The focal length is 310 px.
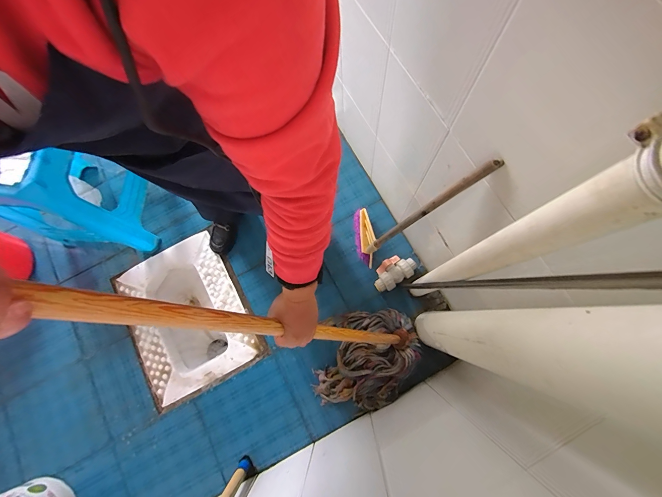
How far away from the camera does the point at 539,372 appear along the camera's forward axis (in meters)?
0.359

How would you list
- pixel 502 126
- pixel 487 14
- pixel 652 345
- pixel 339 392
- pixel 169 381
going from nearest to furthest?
pixel 652 345 < pixel 487 14 < pixel 502 126 < pixel 339 392 < pixel 169 381

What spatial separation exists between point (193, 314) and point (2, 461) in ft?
4.210

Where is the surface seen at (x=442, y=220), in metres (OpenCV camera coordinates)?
(0.280, -0.072, 0.782)

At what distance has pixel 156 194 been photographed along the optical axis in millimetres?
1183

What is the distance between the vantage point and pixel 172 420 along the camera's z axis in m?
1.024

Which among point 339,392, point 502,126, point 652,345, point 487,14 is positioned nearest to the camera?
point 652,345

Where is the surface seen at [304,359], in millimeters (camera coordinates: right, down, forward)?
(-89, 366, 1023)

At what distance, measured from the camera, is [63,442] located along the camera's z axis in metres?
1.020

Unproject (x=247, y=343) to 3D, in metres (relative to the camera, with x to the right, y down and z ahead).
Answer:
(-0.288, 0.325, 1.065)

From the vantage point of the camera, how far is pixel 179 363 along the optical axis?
1084 mm

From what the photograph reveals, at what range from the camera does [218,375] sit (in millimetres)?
1043

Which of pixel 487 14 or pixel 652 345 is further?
pixel 487 14

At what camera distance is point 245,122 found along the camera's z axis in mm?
196

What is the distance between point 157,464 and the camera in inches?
39.02

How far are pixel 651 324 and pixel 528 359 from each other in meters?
0.156

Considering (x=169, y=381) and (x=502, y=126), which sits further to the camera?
(x=169, y=381)

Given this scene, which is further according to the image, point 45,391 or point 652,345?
point 45,391

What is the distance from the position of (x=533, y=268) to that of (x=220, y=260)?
37.92 inches

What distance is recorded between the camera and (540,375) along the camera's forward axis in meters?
0.359

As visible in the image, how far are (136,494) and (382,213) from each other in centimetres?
121.0

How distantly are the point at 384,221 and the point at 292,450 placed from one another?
31.63 inches

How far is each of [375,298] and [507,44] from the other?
0.764 meters
